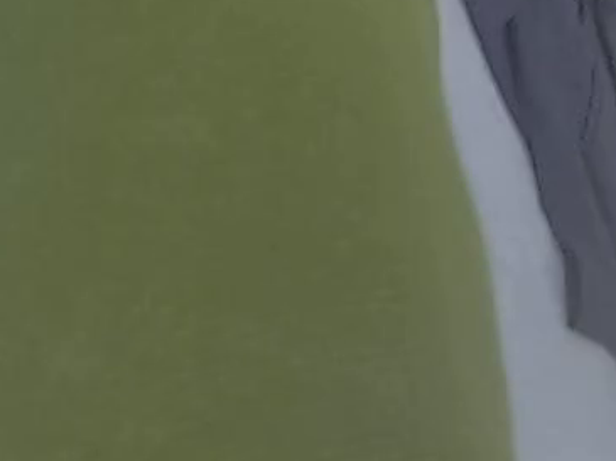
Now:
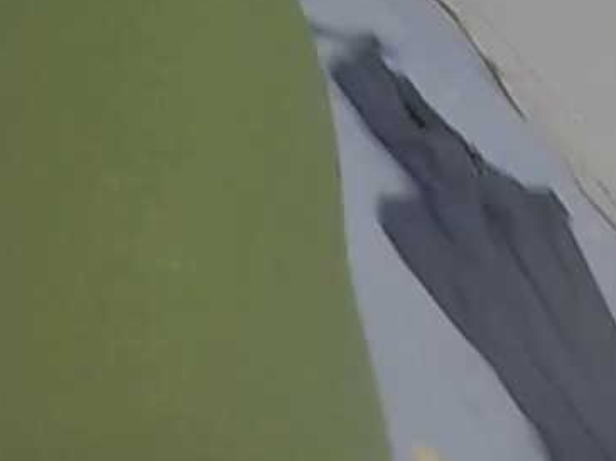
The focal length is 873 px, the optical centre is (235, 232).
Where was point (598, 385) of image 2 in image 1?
out of view
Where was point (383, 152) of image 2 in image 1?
out of view
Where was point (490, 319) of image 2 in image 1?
[544, 90]
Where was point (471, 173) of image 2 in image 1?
out of view
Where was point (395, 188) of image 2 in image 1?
out of view
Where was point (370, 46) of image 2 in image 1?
out of view
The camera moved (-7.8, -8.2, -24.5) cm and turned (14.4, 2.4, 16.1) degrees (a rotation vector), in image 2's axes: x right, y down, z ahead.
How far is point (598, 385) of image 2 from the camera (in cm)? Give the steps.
In image 1: out of view, so can't triangulate
Depth by eye ≈ 80.9 cm
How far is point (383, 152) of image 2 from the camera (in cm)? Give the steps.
In image 1: out of view, so can't triangulate
Depth by eye ≈ 90.0 cm
